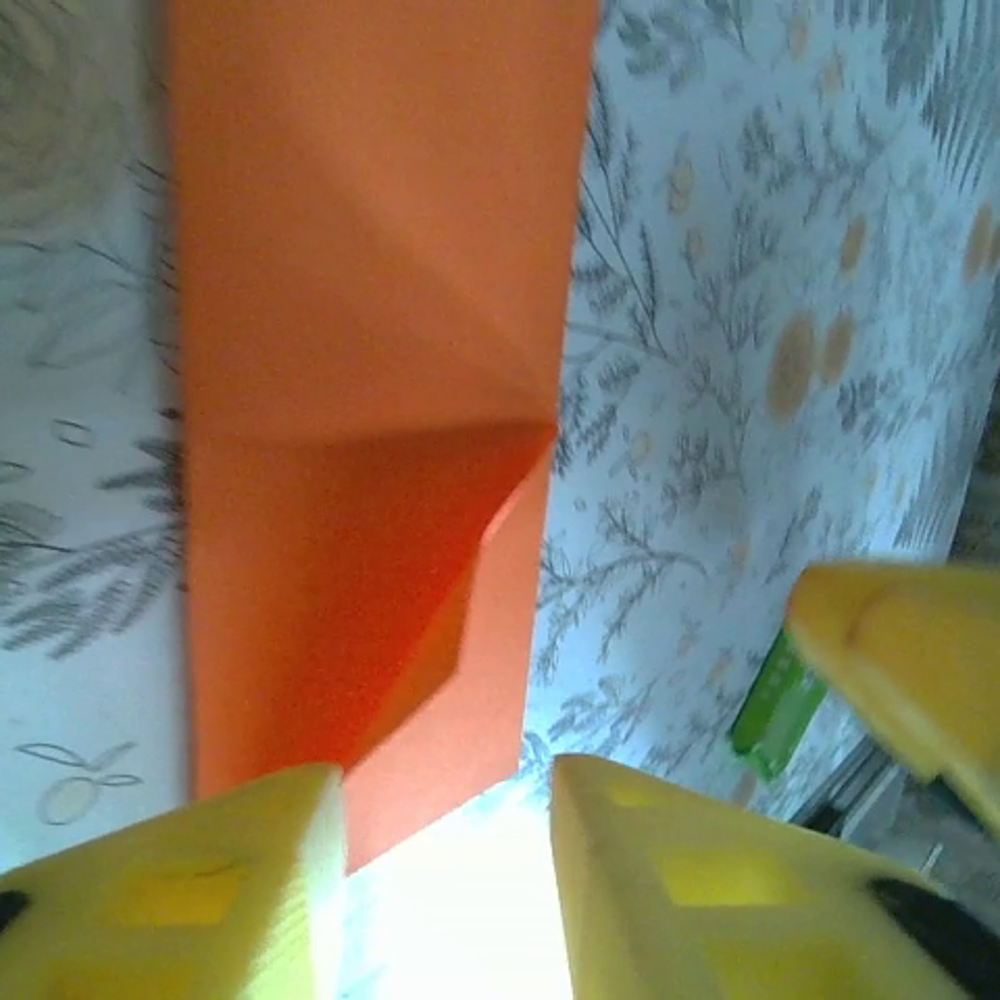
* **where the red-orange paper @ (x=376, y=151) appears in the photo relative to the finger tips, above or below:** Above
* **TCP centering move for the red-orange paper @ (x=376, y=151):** Left 1.1 centimetres, up 6.6 centimetres
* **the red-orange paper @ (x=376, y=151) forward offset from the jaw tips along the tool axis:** 7.3 centimetres
